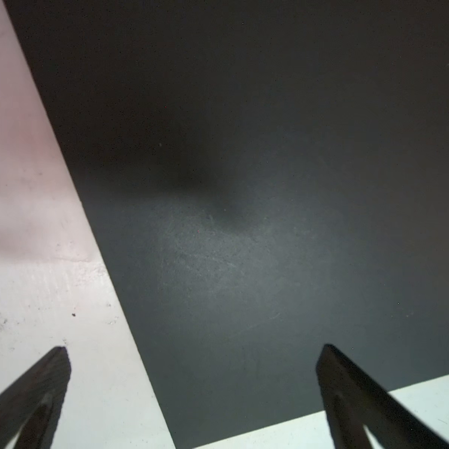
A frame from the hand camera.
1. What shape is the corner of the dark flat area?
It is a roughly square corner with straight edges.
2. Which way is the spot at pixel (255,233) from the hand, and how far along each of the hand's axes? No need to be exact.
right: 35 mm, up: 26 mm and forward: 48 mm
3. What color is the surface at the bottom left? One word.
White
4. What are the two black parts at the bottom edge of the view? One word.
Gripper
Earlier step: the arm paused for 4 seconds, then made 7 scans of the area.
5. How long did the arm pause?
The arm paused for 4 seconds.
